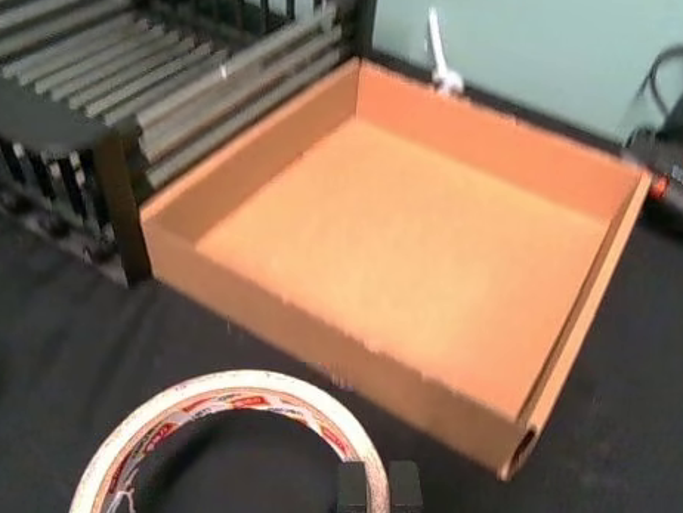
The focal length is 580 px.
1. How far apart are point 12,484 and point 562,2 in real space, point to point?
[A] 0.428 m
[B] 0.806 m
[A] 0.428 m
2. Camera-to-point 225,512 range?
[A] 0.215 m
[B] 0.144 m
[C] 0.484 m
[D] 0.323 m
[A] 0.215 m
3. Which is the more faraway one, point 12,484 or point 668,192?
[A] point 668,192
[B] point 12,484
[A] point 668,192
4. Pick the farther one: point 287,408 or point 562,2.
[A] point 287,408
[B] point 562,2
[B] point 562,2
